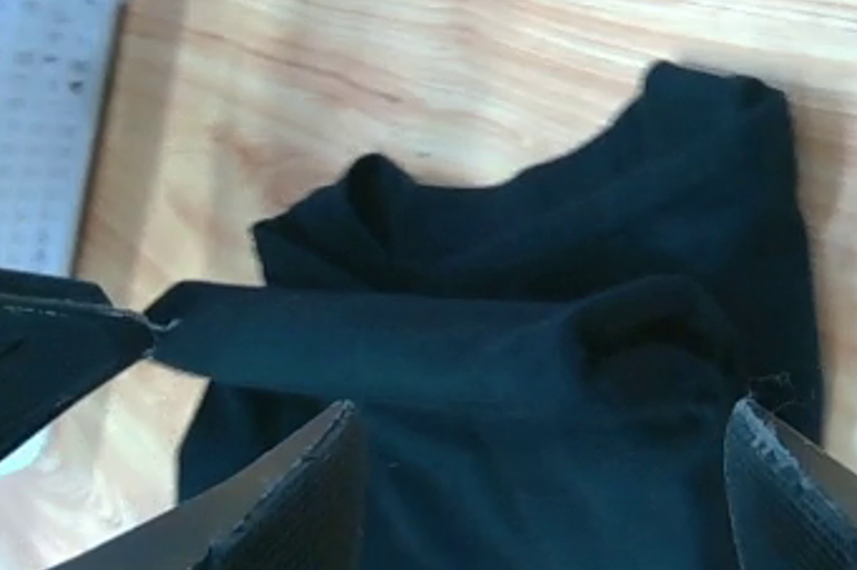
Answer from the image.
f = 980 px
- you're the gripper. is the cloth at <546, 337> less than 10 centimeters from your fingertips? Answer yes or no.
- Yes
